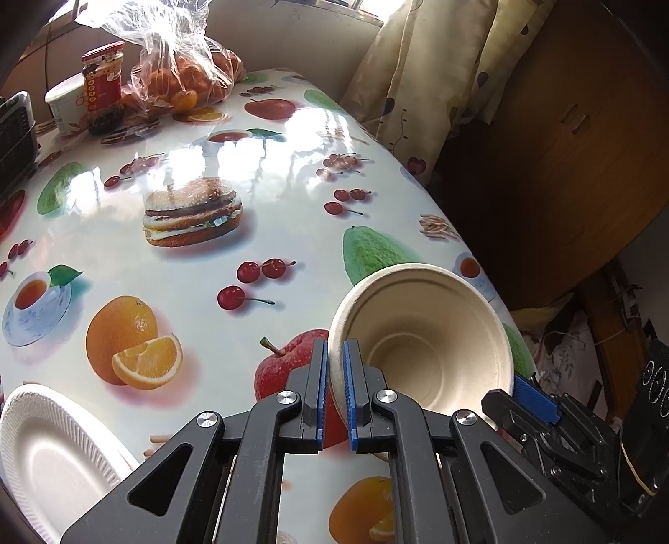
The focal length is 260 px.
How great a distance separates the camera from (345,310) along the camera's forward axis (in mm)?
137

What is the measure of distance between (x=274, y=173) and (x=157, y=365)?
21.8 centimetres

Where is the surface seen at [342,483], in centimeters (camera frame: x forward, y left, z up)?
(13.5, -0.7, -13.7)

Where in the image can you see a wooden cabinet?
(565, 147)

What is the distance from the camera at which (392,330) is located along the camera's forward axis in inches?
6.93

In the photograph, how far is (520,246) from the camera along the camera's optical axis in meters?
0.713

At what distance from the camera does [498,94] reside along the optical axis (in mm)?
574

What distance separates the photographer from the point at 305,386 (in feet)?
0.291

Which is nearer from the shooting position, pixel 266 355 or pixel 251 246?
pixel 266 355

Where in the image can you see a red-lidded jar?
[103,80]

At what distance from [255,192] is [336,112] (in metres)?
0.253

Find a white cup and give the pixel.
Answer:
(63,105)

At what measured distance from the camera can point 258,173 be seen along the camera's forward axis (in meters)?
0.249

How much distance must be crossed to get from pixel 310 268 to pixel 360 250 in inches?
2.20

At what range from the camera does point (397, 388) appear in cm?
16.9

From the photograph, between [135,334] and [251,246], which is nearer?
[135,334]

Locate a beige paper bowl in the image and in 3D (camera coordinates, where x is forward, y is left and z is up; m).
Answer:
(422, 343), at (0.183, -0.068, -0.047)

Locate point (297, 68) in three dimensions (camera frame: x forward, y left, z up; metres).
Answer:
(0.480, 0.091, 0.538)

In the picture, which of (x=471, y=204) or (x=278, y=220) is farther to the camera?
(x=471, y=204)

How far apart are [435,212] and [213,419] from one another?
32.6cm

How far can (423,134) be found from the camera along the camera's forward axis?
1.504 ft

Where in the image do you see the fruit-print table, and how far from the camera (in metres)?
[176,268], 0.171 metres
